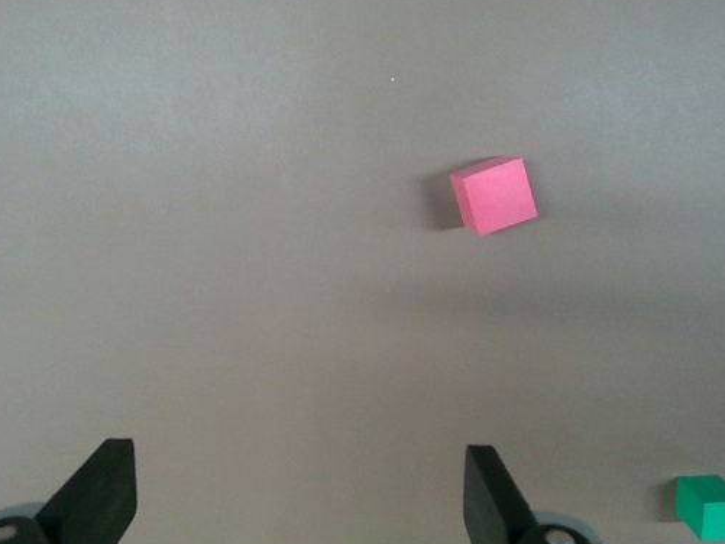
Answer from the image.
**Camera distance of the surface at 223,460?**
65.7 centimetres

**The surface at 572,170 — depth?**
59.5 centimetres

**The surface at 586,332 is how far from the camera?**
63.8 centimetres

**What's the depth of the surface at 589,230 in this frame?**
61.1 centimetres

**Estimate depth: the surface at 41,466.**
64.9 centimetres

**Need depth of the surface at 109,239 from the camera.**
59.0 centimetres

